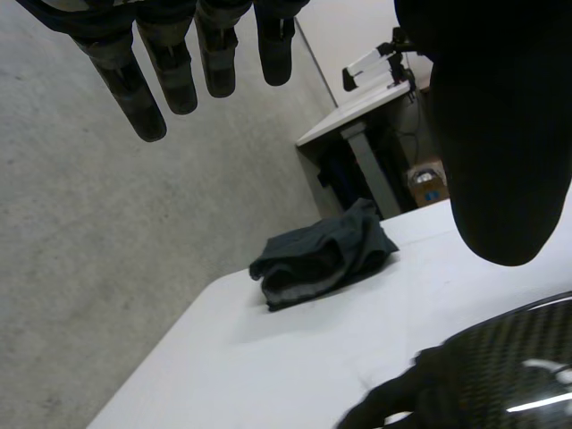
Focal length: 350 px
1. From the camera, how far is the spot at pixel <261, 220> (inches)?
49.6 inches
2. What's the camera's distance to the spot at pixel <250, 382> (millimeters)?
461 millimeters
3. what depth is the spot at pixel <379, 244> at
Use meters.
0.533 meters
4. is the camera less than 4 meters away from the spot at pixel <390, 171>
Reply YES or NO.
YES
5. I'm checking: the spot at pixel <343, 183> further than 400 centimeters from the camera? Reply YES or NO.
NO
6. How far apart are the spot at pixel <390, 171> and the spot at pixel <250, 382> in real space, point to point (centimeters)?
144.7 centimeters
